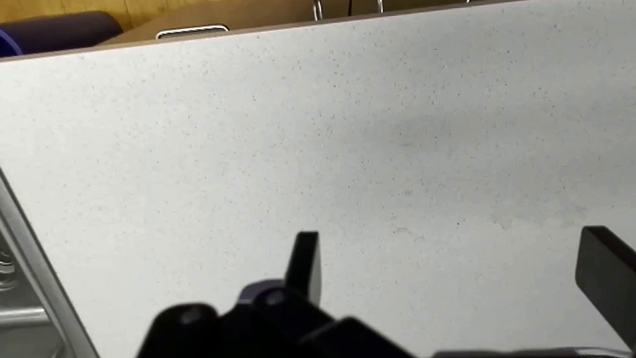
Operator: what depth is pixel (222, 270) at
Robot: Pixel (222, 270) lies at roughly 28.8 inches from the camera.
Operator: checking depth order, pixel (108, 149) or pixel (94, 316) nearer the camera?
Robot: Of pixel (108, 149) and pixel (94, 316), the camera is closer to pixel (108, 149).
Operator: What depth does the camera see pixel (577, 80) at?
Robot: Measured from the camera, pixel (577, 80) is 22.2 inches away.
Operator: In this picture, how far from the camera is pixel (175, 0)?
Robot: The depth at pixel (175, 0) is 55.2 inches.
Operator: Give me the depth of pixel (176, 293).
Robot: In this image, the depth of pixel (176, 293) is roughly 29.8 inches.
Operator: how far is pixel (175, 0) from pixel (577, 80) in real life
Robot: The segment joining pixel (577, 80) and pixel (175, 0) has a length of 45.8 inches.
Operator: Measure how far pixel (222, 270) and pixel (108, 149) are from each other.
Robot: As the crow flies, pixel (222, 270) to pixel (108, 149) is 9.1 inches.
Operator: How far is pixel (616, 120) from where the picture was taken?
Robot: From the lens, pixel (616, 120) is about 22.9 inches away.
